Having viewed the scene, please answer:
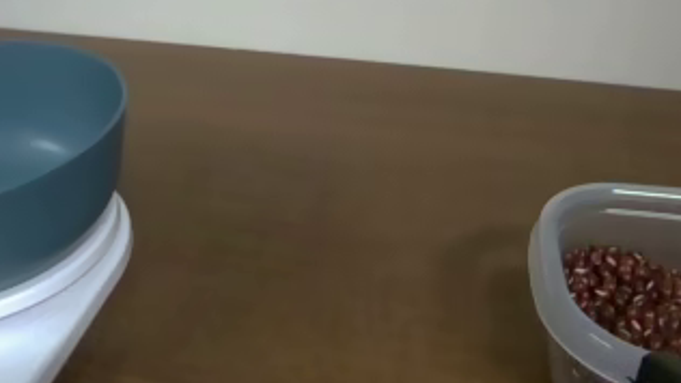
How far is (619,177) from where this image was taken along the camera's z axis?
1.578ft

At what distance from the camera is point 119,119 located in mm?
309

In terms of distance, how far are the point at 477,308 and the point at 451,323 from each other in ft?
0.061

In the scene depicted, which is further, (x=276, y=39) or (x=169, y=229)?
(x=276, y=39)

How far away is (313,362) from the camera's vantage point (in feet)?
1.094

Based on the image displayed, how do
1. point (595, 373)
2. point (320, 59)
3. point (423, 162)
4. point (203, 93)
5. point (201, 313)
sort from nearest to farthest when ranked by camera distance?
point (595, 373), point (201, 313), point (423, 162), point (203, 93), point (320, 59)

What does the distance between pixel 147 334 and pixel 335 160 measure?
0.192m

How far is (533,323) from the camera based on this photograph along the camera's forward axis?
0.362 metres

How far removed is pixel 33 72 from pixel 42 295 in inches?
5.42

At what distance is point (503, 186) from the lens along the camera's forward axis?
468mm

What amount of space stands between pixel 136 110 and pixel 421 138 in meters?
0.221

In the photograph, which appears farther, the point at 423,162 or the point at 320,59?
the point at 320,59

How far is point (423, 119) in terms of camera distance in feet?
1.785

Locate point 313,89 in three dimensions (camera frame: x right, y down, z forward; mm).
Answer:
(-23, -87, 582)

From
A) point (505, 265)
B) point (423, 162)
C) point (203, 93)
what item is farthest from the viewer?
point (203, 93)

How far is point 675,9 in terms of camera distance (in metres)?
0.566

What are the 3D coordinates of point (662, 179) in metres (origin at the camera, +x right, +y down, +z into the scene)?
(0.216, -0.009, 0.483)

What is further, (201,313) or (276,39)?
(276,39)

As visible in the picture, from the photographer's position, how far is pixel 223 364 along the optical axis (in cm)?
32.9

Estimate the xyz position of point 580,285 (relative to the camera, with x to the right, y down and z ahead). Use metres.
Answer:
(0.101, 0.039, 0.306)

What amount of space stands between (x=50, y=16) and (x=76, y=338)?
45.3 cm

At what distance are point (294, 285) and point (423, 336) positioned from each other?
0.073 metres

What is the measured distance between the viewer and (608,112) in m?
0.561
